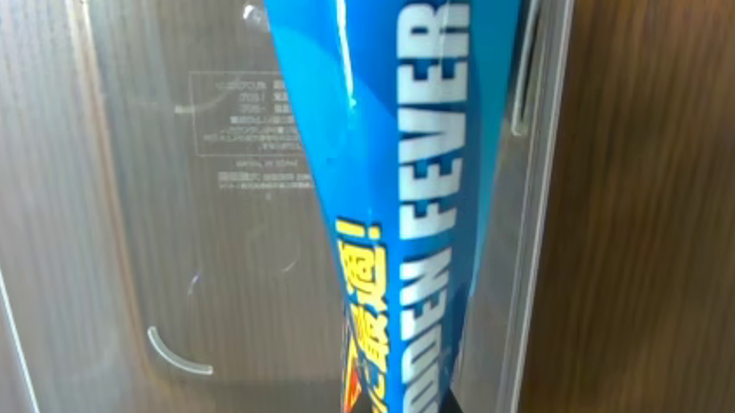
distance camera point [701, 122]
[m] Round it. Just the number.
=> 0.21
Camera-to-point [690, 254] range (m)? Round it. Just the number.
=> 0.23
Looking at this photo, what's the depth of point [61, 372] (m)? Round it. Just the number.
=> 0.24
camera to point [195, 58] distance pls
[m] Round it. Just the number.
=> 0.19
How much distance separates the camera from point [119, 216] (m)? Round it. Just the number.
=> 0.21
